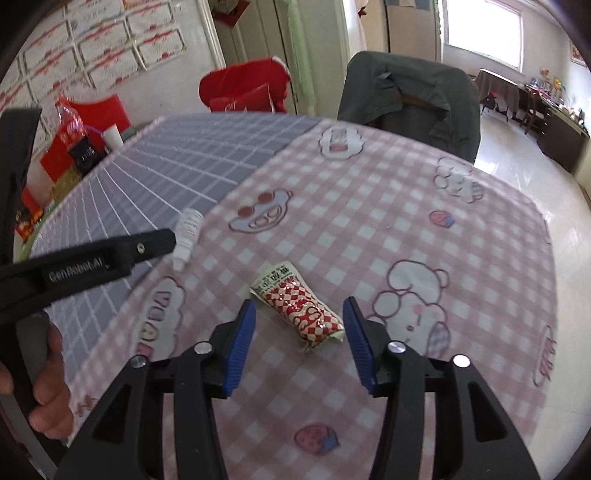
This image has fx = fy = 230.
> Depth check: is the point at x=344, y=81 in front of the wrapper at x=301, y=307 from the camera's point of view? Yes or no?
No.
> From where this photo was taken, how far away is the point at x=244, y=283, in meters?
I'd say 0.172 m.
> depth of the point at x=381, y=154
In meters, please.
I'd say 0.245 m.
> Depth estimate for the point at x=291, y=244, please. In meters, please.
It's roughly 0.188 m from the lens.
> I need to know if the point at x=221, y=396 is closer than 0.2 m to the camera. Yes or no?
Yes.
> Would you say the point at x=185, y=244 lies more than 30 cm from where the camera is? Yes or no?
No.
